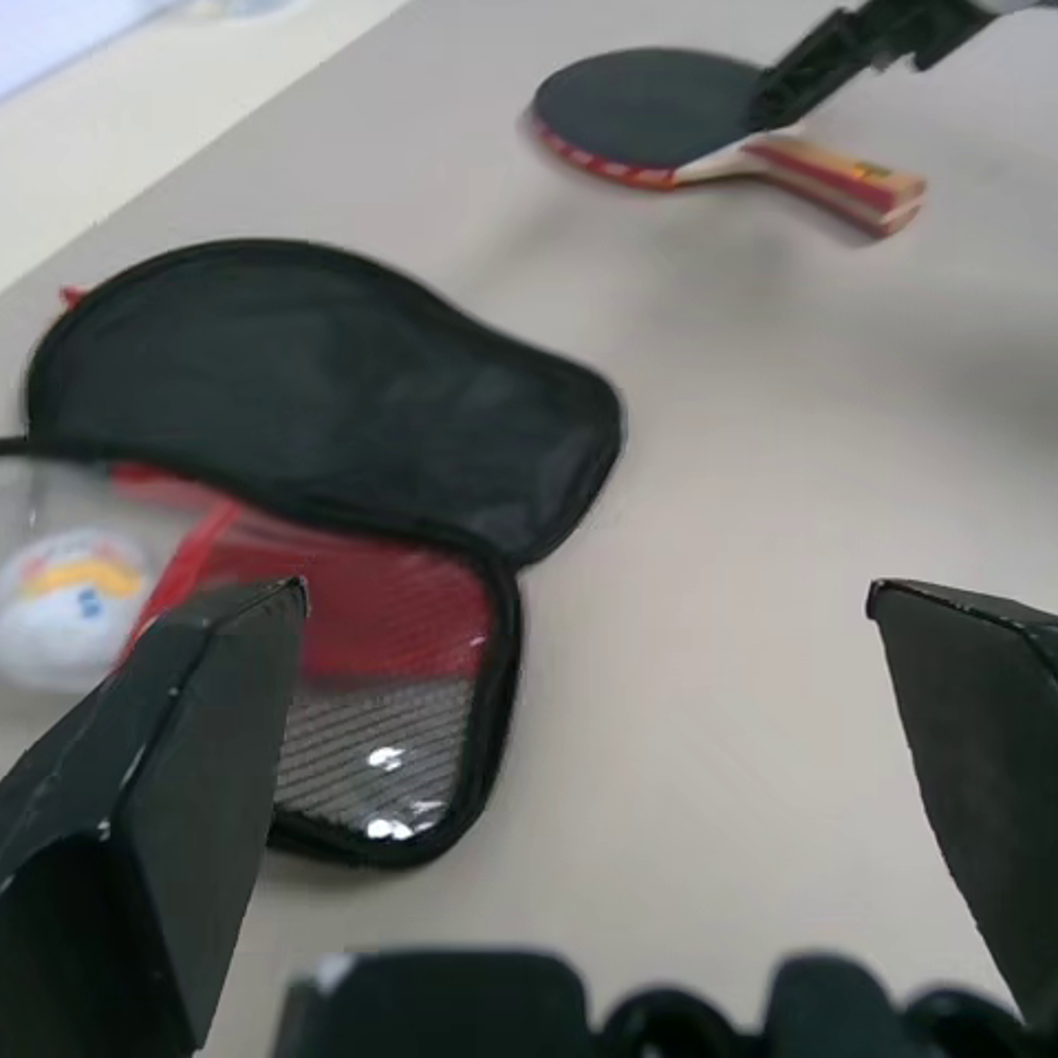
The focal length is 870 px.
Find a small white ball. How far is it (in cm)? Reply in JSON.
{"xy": [71, 602], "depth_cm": 27.0}
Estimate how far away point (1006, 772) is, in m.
0.08
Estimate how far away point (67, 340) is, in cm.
38.9
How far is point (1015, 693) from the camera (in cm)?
7.6
